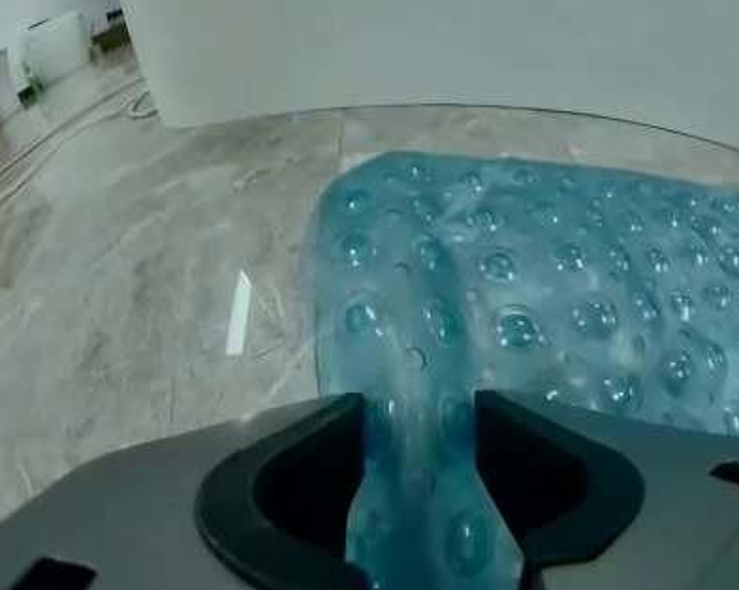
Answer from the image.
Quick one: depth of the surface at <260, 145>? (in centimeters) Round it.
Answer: It's 24 centimeters away.
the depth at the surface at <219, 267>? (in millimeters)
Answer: The surface at <219, 267> sits about 170 millimeters away.
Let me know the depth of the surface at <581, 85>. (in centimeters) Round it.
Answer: I'd estimate 24 centimeters.
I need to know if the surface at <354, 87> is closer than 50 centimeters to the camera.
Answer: Yes
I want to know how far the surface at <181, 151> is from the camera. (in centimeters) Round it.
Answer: 25 centimeters or so.
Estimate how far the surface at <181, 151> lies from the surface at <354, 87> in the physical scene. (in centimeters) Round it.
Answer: Looks like 19 centimeters.
